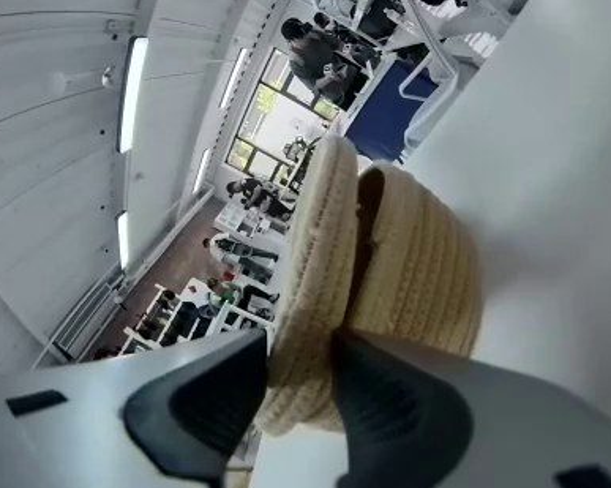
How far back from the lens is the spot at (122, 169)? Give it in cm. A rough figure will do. I'd estimate 254 cm.
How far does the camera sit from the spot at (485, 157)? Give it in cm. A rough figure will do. Roughly 18 cm from the viewpoint.
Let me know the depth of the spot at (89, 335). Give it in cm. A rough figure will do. I'd estimate 318 cm.
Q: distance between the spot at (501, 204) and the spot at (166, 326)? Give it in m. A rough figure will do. About 4.54 m, straight-line.
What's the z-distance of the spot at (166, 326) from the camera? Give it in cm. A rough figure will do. The depth is 367 cm.
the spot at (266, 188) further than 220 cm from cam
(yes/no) yes
